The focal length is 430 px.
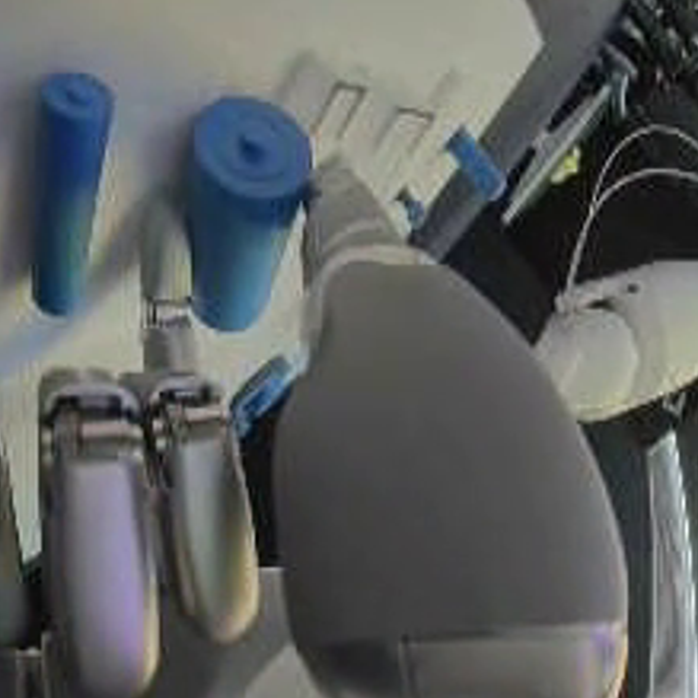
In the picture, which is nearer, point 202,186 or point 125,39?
point 125,39

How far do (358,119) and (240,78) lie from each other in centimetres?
4.8

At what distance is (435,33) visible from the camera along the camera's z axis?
0.559ft

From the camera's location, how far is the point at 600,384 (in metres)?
0.381

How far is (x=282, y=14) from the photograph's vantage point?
4.00 inches

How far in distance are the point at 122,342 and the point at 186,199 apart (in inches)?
2.48

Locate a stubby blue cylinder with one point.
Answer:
(247, 202)

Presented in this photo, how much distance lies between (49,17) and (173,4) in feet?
0.093

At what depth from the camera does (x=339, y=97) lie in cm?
12.8

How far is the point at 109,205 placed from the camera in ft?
0.330

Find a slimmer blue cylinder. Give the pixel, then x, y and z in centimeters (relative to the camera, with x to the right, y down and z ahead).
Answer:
[68,192], at (-5.4, -2.5, 6.9)

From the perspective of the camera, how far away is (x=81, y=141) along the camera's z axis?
0.208ft

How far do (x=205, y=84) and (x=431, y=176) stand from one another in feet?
0.792

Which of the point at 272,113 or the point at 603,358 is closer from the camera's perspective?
the point at 272,113

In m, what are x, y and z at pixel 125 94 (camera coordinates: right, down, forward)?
(-0.049, -0.047, 0.081)

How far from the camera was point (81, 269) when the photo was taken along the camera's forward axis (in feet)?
0.281

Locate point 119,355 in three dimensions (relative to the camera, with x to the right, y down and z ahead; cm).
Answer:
(-9.3, 0.3, 15.7)

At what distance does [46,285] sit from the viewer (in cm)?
8.2

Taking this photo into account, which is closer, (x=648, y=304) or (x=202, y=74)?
(x=202, y=74)
